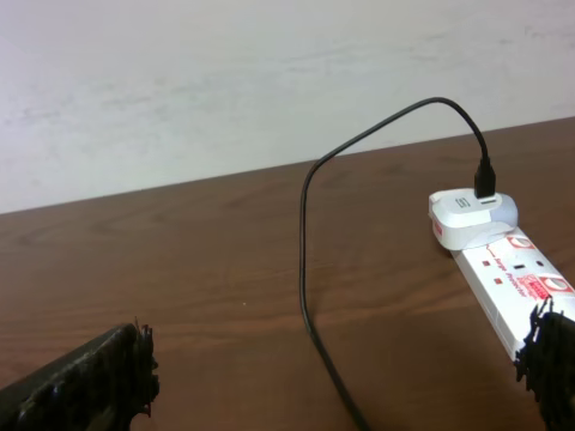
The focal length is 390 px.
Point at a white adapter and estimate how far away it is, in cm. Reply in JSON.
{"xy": [472, 220], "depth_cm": 34.2}
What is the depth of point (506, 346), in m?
0.28
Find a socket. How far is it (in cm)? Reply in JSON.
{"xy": [513, 275], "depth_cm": 30.4}
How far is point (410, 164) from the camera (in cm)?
55.5
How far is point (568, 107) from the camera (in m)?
0.61
